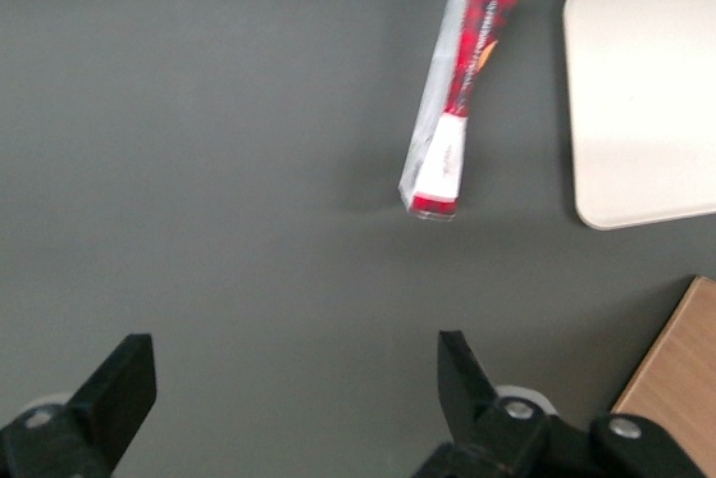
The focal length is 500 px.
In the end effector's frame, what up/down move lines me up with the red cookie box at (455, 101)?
Go 2.9 inches up.
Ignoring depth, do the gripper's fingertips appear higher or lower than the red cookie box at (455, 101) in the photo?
In the photo, the gripper's fingertips appear lower than the red cookie box at (455, 101).
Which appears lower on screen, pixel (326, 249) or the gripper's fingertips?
In the image, the gripper's fingertips appear lower than pixel (326, 249).
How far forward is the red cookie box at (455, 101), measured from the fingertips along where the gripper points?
About 10.5 inches, forward only.
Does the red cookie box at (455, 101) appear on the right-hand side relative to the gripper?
yes
